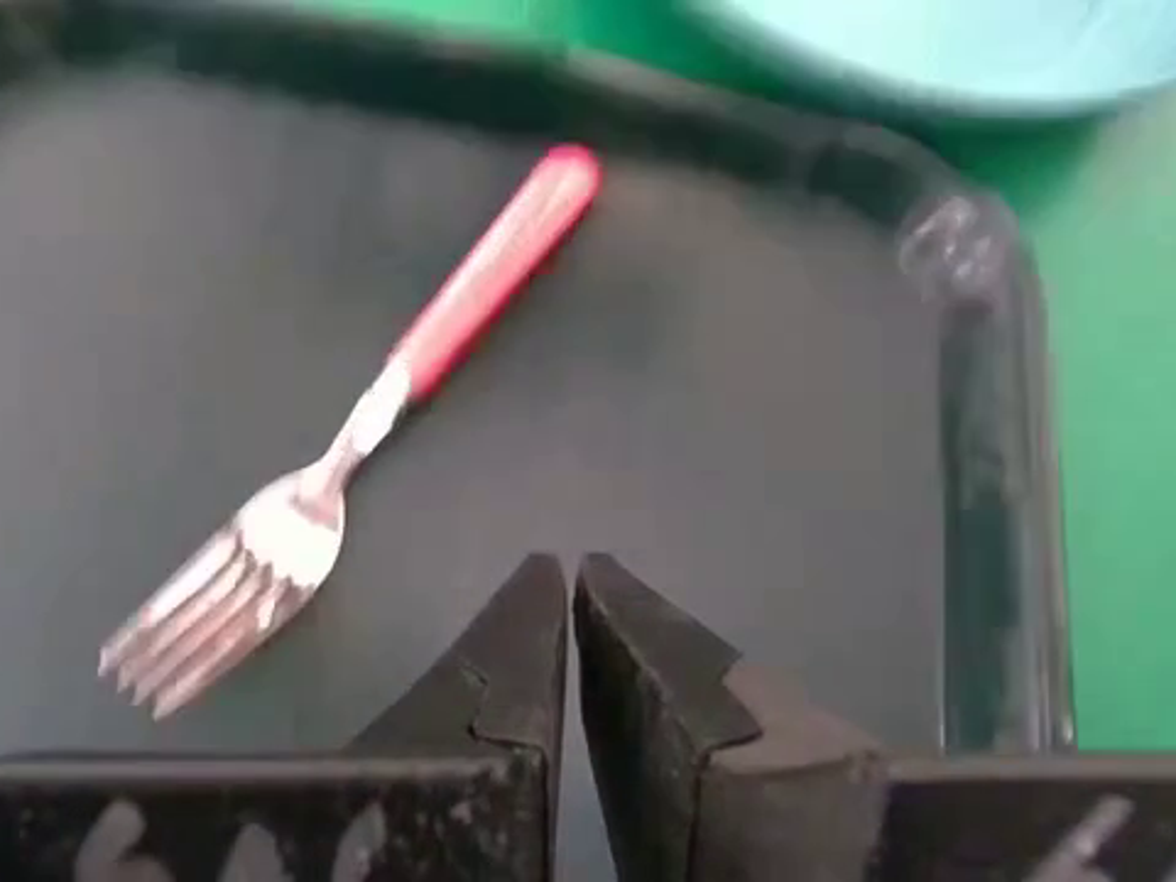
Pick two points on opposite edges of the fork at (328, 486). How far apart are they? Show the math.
True span ≈ 19.9 cm
Edges: (135, 701), (602, 182)
Span in pixels = √((602 − 135)² + (701 − 182)²) = 698 px
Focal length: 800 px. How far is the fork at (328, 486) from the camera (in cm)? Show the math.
Depth = focal length × true span ÷ span in pixels = 800 × 19.9 ÷ 698 = 22.8 cm
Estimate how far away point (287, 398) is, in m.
0.22
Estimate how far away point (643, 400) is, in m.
0.23
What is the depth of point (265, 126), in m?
0.25
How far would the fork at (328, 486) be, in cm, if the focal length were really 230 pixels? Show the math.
Depth = focal length × true span ÷ span in pixels = 230 × 19.9 ÷ 698 = 6.6 cm
